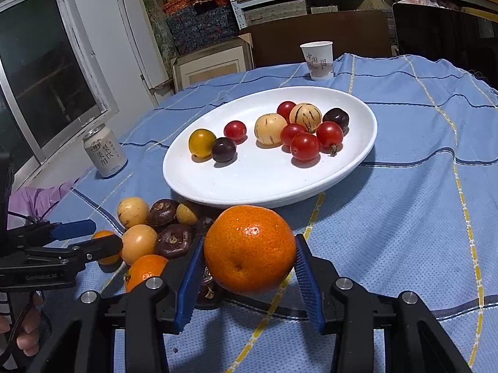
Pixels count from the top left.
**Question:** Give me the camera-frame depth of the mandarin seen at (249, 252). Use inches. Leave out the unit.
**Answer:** 3.9

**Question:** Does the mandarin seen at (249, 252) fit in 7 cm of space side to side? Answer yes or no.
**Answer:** Yes

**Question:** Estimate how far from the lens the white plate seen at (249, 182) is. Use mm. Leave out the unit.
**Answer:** 238

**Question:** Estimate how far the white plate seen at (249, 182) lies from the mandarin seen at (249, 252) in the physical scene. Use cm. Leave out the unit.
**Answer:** 14.3

